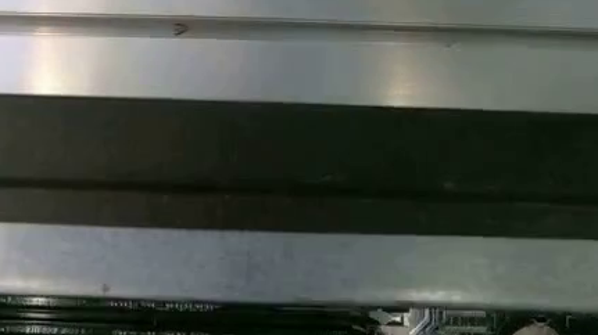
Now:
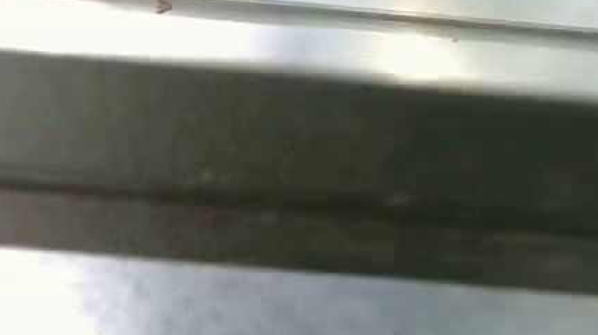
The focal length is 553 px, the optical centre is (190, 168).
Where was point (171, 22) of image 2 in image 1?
[187, 43]
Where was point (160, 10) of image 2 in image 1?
[177, 32]
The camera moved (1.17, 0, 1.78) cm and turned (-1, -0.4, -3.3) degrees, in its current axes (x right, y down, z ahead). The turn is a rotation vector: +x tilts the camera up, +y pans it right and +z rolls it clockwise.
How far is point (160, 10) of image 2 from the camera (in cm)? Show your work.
In image 1: (177, 32)
Lens distortion: small
With the camera's turn undone = (177, 32) rotated by (1, 0.4, 3.3) degrees = (189, 21)
Shift in x = 189 - 160 = 29 px
Pixels from centre = 189 - 190 = -1 px
Depth = (focal length * move right - pixels from centre * move ahead) / shift = (553 * 1.17 - (-1) * 1.78) / 29 = (647.01 - (-1.78)) / 29 = 648.79 / 29 = 22.4 cm
